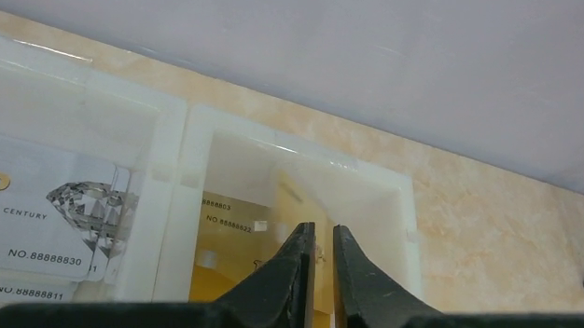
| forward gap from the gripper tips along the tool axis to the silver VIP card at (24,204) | 0.015 m |
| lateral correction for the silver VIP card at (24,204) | Left |
